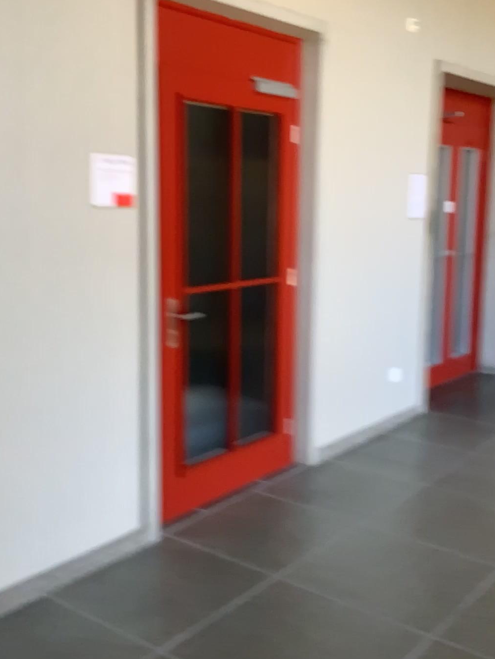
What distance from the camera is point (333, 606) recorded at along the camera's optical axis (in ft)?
10.1

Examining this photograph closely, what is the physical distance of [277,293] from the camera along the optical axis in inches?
177

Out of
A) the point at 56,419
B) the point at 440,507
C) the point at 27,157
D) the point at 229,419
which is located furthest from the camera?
the point at 229,419

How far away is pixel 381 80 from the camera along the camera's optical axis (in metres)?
4.75

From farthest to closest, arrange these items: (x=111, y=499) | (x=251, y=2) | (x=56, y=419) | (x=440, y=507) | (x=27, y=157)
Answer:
(x=440, y=507) > (x=251, y=2) > (x=111, y=499) > (x=56, y=419) > (x=27, y=157)

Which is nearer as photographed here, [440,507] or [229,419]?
[440,507]

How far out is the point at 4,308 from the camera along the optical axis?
9.50ft

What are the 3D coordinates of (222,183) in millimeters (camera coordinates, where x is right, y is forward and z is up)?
(-132, 4166, 772)

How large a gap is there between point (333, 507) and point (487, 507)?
78 cm

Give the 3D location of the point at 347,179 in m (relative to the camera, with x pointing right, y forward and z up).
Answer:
(0.58, 4.53, 0.86)

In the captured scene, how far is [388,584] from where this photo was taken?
323cm

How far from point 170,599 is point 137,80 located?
6.86 feet

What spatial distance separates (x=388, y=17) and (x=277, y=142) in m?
1.19

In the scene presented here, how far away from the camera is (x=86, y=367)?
3.23 m

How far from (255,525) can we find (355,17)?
2837 mm

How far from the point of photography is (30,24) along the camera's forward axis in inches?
111

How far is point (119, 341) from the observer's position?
337cm

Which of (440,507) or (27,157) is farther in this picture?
(440,507)

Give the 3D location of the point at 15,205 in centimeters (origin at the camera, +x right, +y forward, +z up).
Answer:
(-83, 288, 45)

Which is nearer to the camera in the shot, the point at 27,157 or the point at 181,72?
the point at 27,157

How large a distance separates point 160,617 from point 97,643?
0.26 meters

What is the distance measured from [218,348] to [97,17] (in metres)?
1.87

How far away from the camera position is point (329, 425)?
15.3 feet
